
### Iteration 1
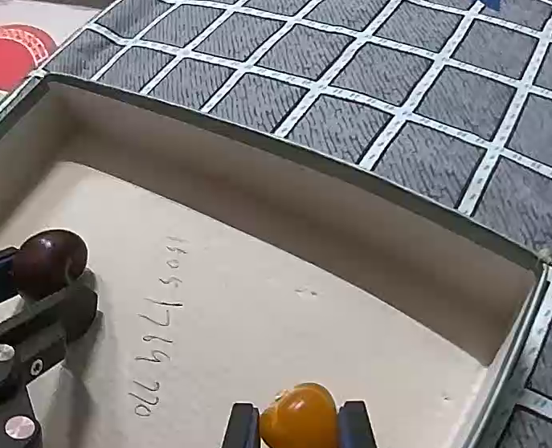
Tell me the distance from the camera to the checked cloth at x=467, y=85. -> approximately 19.4 centimetres
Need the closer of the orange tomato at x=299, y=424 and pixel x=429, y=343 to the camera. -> the orange tomato at x=299, y=424
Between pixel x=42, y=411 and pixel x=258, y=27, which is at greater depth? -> pixel x=258, y=27
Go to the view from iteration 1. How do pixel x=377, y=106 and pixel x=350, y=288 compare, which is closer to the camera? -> pixel x=350, y=288
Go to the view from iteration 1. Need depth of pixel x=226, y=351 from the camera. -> approximately 14.5 centimetres

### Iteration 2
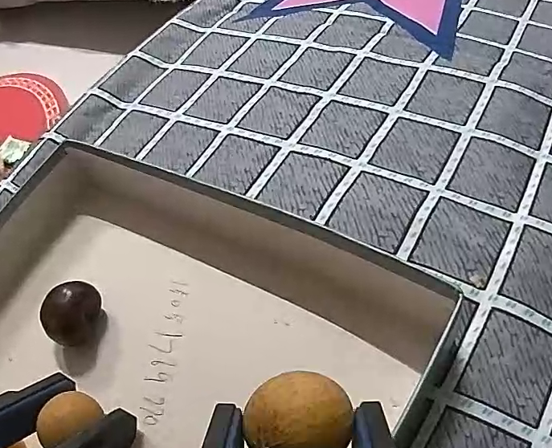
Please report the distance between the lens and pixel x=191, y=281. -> approximately 20.6 centimetres
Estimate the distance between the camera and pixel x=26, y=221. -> approximately 23.2 centimetres
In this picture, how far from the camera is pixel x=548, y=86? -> approximately 23.7 centimetres
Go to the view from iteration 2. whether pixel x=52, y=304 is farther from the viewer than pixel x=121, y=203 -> no
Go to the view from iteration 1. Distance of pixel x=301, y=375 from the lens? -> approximately 13.7 centimetres

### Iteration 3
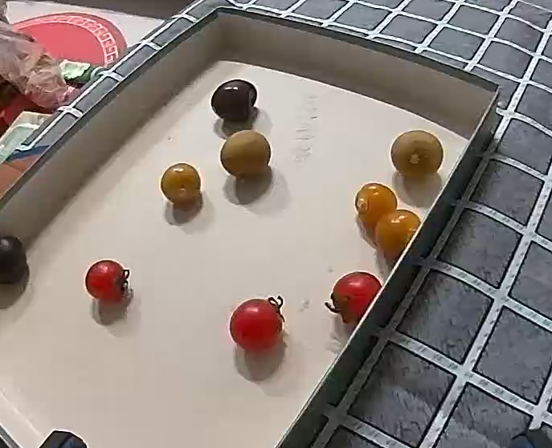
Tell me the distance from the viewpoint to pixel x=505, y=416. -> approximately 18.0 centimetres
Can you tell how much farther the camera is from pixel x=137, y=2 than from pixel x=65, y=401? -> approximately 137.9 centimetres
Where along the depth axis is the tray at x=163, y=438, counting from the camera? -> approximately 19.4 centimetres
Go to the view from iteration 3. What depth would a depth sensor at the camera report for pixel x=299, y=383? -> approximately 20.1 centimetres
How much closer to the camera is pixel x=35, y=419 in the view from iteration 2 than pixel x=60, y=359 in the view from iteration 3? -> 6.4 centimetres
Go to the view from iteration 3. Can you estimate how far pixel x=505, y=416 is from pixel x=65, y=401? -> approximately 20.1 centimetres
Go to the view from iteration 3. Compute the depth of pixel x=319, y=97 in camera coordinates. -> approximately 30.6 centimetres
